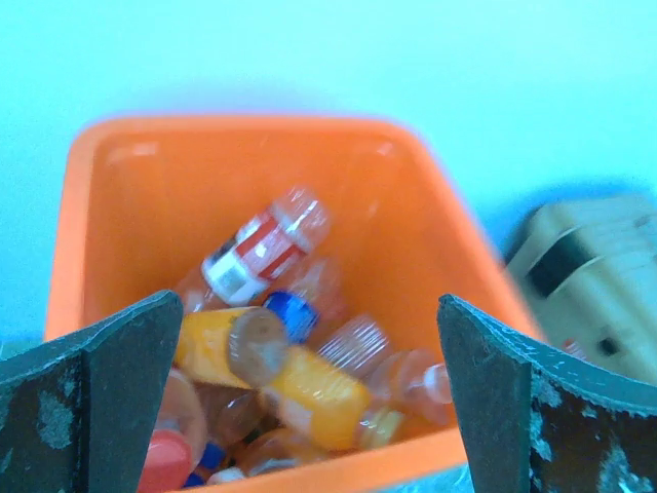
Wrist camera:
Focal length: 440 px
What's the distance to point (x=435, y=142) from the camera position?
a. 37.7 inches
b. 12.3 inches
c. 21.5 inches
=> c.
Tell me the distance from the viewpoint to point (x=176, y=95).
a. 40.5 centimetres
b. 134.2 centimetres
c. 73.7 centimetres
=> a.
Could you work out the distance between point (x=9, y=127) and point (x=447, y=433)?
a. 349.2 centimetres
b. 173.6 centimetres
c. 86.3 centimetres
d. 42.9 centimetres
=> d.
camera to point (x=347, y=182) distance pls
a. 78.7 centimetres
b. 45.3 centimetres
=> b.
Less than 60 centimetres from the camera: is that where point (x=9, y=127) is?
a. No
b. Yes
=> b.
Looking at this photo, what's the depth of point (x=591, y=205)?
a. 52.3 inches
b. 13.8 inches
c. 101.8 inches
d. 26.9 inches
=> d.
